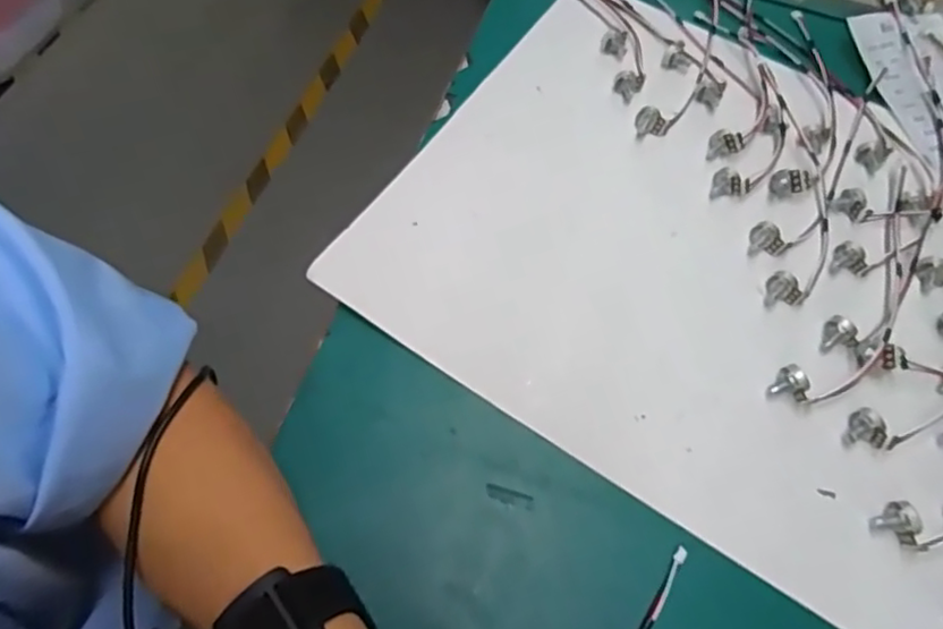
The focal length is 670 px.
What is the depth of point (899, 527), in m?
0.337
